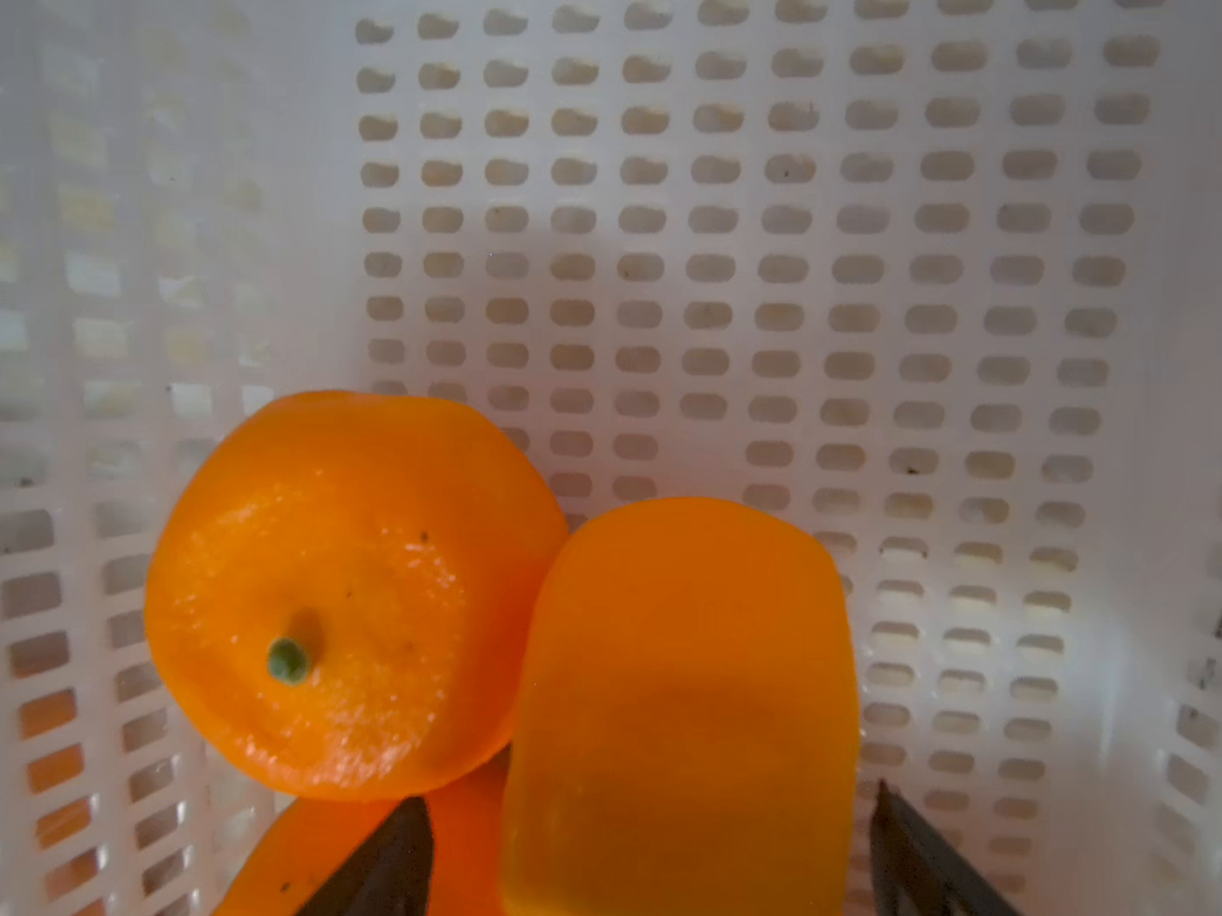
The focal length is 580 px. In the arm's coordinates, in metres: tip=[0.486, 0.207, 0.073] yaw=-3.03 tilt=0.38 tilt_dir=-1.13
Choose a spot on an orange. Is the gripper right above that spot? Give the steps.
Orange: pixel (686, 628)
Going straight down, the gripper lands at: (672, 693)
Gap right in the image ≈ 0.007 m
Gap up in the image ≈ 0.035 m
Image right, in the arm's axes = (cos(yaw), sin(yaw)) = (cos(-3.03), sin(-3.03)) = (-0.994, -0.111)
Image up, in the arm's axes = (-sin(yaw), cos(yaw)) = (0.111, -0.994)
Move = gap right × image right + gap up × image up = 0.007 × (-0.994, -0.111) + 0.035 × (0.111, -0.994) = (-0.003, -0.036) m
New position = tip + move = (0.486, 0.207) + (-0.003, -0.036) = (0.483, 0.171) m
Length of the move = √((-0.003)² + (-0.036)²) = 0.036 m
Lined up (within 0.02 m)? 0.036 ≥ 0.02, so no
